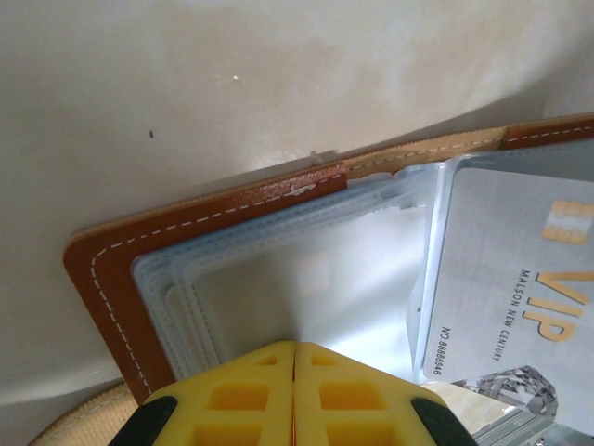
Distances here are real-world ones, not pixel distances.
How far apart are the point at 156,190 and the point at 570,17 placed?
4.17 inches

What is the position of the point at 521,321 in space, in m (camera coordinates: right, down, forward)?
(0.061, 0.025, 0.095)

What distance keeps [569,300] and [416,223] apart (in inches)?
1.59

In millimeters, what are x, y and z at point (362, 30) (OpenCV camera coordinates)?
(14, -37, 69)

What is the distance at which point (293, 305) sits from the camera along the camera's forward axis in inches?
3.33

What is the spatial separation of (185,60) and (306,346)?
6.5 cm

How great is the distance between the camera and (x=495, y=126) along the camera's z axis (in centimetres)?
9.7

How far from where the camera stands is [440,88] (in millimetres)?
83

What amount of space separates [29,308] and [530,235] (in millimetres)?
107

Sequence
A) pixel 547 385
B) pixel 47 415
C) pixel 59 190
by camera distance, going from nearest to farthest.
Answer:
pixel 59 190
pixel 47 415
pixel 547 385

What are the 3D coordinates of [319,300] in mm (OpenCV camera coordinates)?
(7, 18, 87)

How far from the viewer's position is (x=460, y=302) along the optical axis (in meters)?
0.101

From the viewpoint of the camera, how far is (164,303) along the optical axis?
0.072 meters

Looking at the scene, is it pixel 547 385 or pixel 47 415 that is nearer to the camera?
pixel 47 415

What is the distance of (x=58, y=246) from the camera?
0.211ft

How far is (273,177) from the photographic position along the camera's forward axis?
0.076 metres

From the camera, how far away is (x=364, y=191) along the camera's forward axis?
8.0 cm

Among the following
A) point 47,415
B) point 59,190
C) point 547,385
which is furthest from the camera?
point 547,385

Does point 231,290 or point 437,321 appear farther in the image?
point 437,321

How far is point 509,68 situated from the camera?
89 millimetres

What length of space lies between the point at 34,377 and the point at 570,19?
149mm
